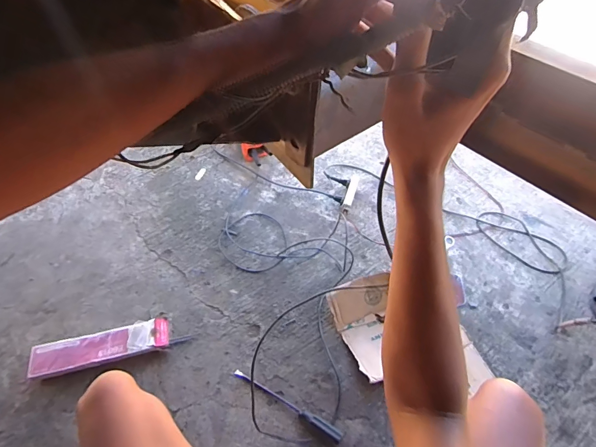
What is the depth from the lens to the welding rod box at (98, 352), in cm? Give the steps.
Edge pixels: (28, 364), (169, 332)
Physical span across the line of sight ~ 36.5 cm
Apparent span = sqrt((169 - 28)**2 + (364 - 332)**2) = 145 px
Focal length ~ 370 px
Distance = focal length * physical span / apparent span = 370 * 36.5 / 145 = 93.1 cm
